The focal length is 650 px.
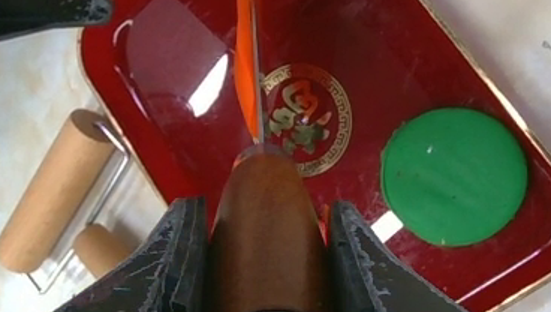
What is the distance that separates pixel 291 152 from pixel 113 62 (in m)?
0.120

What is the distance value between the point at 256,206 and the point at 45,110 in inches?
11.68

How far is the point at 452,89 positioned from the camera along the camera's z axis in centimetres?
28.2

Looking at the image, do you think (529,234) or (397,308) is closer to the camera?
(397,308)

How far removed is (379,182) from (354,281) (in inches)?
8.10

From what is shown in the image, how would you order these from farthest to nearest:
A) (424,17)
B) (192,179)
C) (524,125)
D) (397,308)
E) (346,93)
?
1. (192,179)
2. (346,93)
3. (424,17)
4. (524,125)
5. (397,308)

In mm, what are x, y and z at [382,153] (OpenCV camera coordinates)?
(49, -1, 298)

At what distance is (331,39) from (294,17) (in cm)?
2.3

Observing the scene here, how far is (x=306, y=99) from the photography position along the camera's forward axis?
31.6 centimetres

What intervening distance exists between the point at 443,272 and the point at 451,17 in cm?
11.4

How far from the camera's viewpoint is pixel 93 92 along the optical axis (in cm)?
35.3

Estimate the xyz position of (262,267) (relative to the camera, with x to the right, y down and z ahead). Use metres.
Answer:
(-0.002, 0.020, 0.121)

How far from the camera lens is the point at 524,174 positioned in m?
0.266

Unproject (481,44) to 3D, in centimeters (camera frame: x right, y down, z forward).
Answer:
(9.0, -4.9, 27.7)

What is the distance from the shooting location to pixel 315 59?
1.021ft

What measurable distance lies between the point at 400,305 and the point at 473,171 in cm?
19.9

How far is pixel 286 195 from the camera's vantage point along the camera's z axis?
14.4cm

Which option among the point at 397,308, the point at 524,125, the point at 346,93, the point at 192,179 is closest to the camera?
the point at 397,308

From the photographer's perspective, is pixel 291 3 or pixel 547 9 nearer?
pixel 547 9

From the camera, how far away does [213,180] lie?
34.7cm

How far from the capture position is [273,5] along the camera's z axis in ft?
1.049

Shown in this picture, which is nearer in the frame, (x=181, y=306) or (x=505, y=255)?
(x=181, y=306)

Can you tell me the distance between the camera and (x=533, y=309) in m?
0.279
